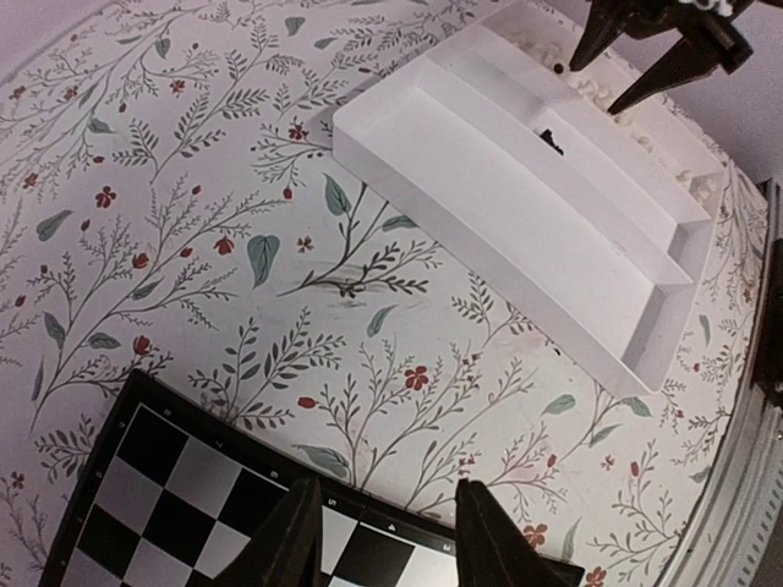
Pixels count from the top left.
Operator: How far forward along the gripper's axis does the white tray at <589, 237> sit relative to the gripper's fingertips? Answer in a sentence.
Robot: To be level with the white tray, the gripper must still advance 8 inches.
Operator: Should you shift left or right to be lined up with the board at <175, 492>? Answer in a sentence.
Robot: In the photo, the board at <175, 492> is found to the left of the gripper.
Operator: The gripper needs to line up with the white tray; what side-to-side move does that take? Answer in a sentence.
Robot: Lining my fingers up with the white tray takes a sideways move of 6 inches right.
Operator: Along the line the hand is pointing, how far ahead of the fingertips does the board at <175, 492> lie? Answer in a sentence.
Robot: Looking down the gripper's axis, the fingertips are behind the board at <175, 492> by 2 inches.
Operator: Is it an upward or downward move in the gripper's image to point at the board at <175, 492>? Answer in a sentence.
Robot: In image space, the end effector points at the board at <175, 492> after moving down.
